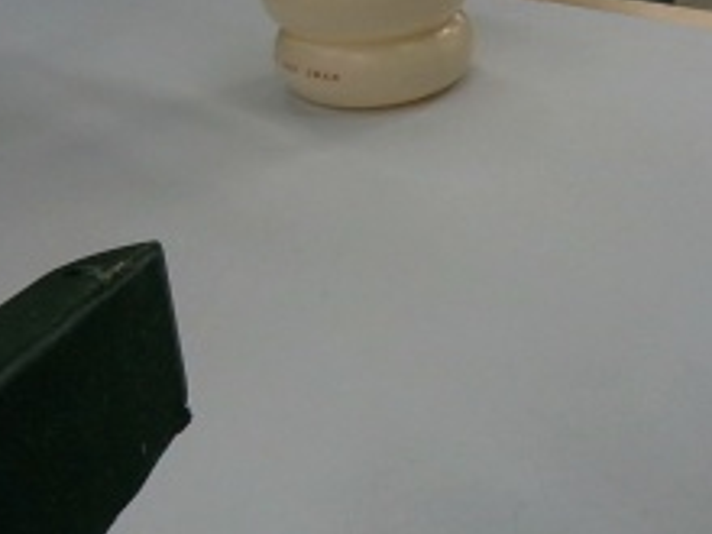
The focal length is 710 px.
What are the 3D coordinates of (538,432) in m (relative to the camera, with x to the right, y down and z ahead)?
(0.046, 0.042, 0.171)

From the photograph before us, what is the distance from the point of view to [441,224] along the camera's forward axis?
0.26 m

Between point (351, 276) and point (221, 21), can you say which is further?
point (221, 21)

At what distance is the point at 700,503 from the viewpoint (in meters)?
0.15

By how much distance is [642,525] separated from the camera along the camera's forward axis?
5.69 inches

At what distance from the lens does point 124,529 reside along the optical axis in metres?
0.17

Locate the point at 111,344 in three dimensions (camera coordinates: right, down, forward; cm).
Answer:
(-2.5, 0.8, 7.9)

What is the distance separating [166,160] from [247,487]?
0.20m

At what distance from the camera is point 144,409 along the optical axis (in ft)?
0.28

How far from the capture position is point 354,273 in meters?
0.24

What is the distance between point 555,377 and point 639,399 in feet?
0.08

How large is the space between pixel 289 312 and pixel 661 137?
0.582ft

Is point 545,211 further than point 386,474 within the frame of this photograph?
Yes

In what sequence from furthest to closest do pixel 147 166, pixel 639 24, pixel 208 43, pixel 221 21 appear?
pixel 221 21 > pixel 208 43 > pixel 639 24 > pixel 147 166

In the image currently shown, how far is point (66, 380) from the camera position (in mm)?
72

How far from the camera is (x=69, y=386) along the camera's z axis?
0.07 meters

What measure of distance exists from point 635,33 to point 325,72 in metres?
0.20

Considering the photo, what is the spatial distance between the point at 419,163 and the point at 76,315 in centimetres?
23.6

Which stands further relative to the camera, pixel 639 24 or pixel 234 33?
pixel 234 33

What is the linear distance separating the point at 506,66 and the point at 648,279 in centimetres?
20.1

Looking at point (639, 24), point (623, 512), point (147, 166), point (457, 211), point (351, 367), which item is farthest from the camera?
point (639, 24)

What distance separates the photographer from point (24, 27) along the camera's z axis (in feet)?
1.77

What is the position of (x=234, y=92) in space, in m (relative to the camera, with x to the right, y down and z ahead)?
(-0.062, -0.093, 0.393)
